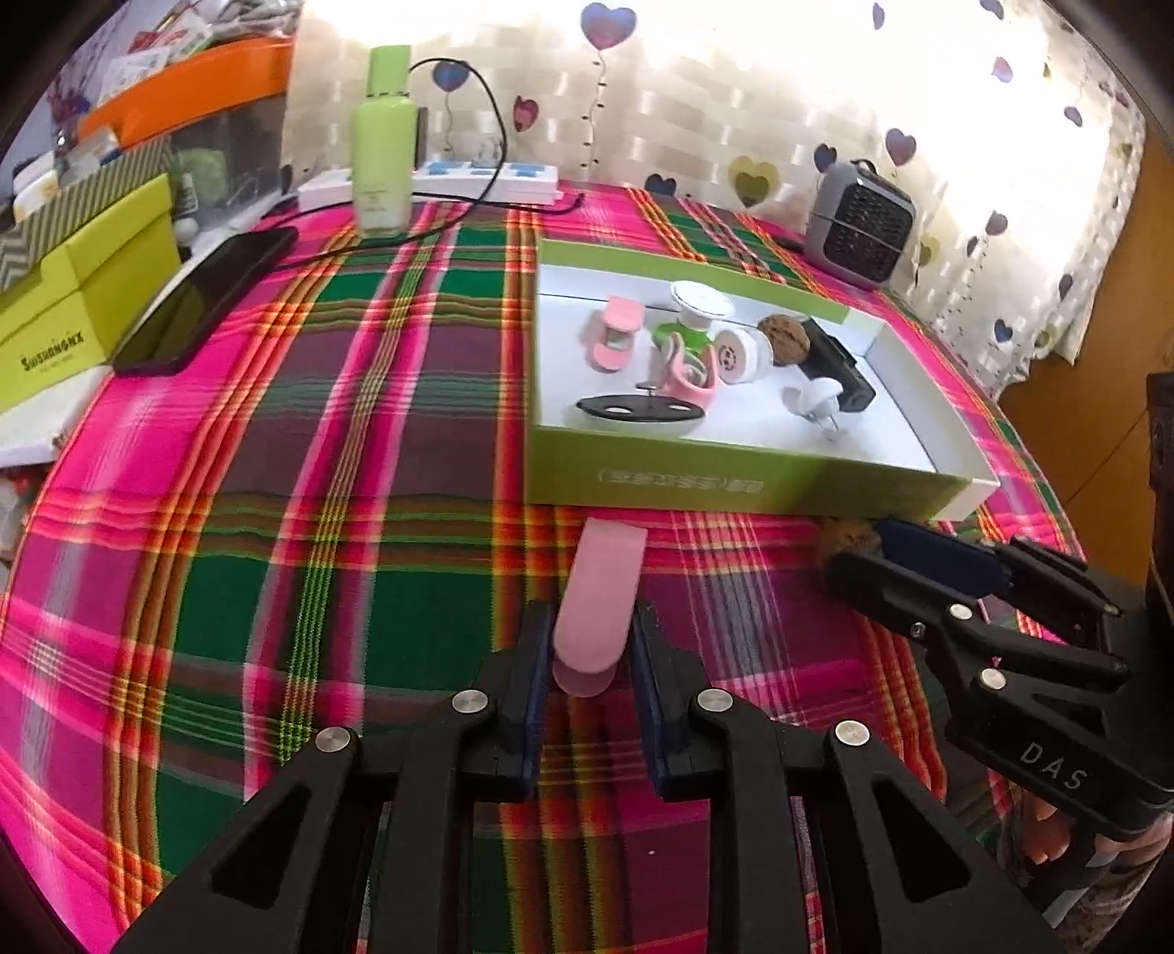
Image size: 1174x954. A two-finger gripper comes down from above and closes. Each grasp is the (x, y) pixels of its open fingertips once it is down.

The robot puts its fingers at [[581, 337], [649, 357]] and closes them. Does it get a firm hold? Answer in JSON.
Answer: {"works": true}

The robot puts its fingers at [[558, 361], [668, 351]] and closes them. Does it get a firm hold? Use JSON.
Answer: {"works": false, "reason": "blocked"}

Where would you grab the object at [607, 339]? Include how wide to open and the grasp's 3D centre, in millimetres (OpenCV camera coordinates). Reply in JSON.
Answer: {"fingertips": [[575, 335], [655, 357]], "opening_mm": 39, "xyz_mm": [14, -72, 205]}

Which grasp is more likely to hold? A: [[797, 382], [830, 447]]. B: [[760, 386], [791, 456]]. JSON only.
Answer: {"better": "A", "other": "misses"}

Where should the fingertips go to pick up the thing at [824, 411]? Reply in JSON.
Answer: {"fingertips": [[795, 382], [828, 446]]}

